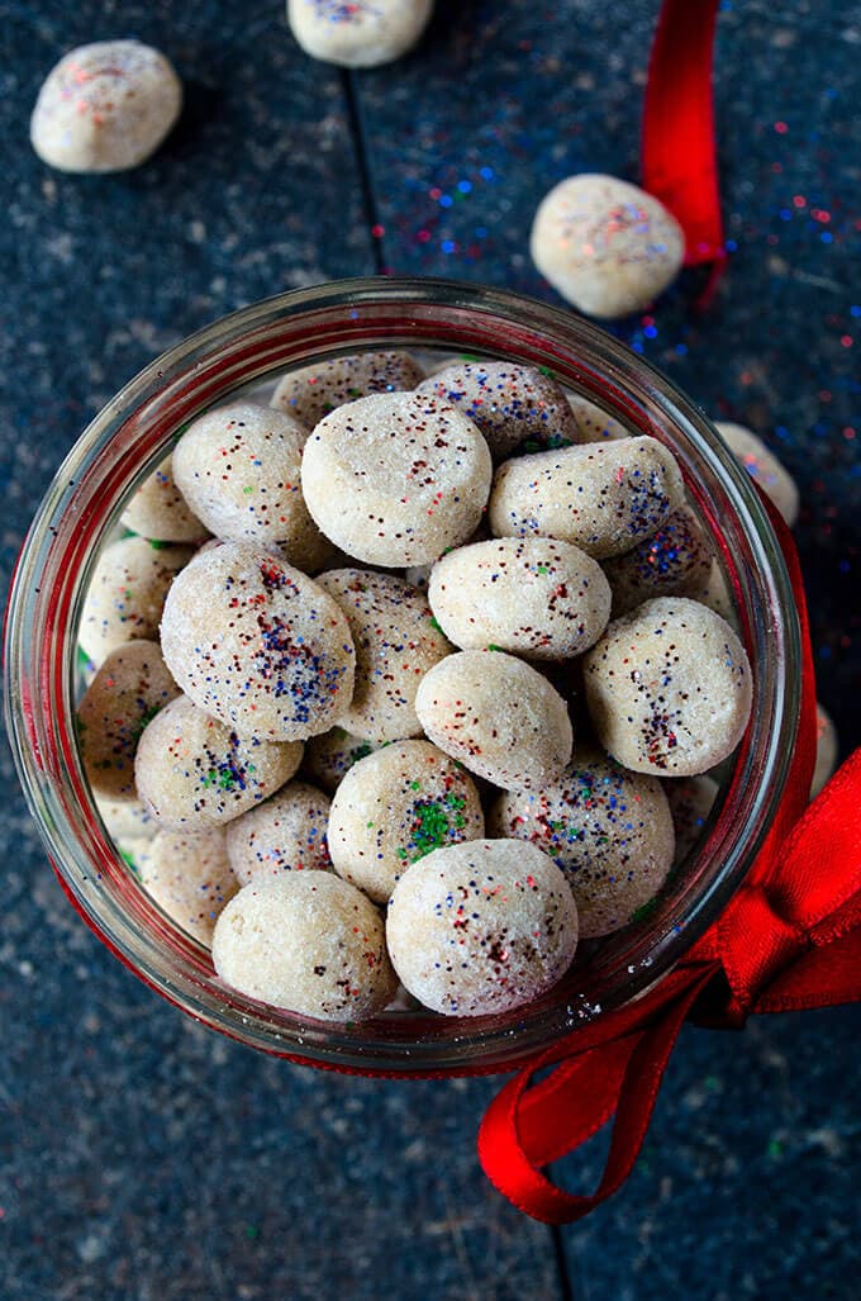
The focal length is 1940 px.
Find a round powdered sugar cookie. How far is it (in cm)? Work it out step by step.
Position in the image: (257, 644)
Endpoints: (185, 569), (333, 720)
Apparent span = √((333 − 185)² + (720 − 569)²) = 211 px
Physical span ≈ 2.9 cm
Depth = focal length × physical span / apparent span = 1940 × 2.9 / 211 = 26.7 cm
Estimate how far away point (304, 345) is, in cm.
29.8
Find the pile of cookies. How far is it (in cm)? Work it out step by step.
Position in the image: (405, 685)
Endpoints: (213, 962), (609, 421)
Apparent span = √((609 − 213)² + (962 − 421)²) = 670 px
Physical span ≈ 9.4 cm
Depth = focal length × physical span / apparent span = 1940 × 9.4 / 670 = 27.2 cm
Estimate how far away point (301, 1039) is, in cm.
27.8
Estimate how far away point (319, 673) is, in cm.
26.3
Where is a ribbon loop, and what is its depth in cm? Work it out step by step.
Position in the image: (585, 1109)
Endpoints: (505, 1195), (713, 968)
Apparent span = √((713 − 505)² + (1195 − 968)²) = 308 px
Physical span ≈ 4.7 cm
Depth = focal length × physical span / apparent span = 1940 × 4.7 / 308 = 29.6 cm
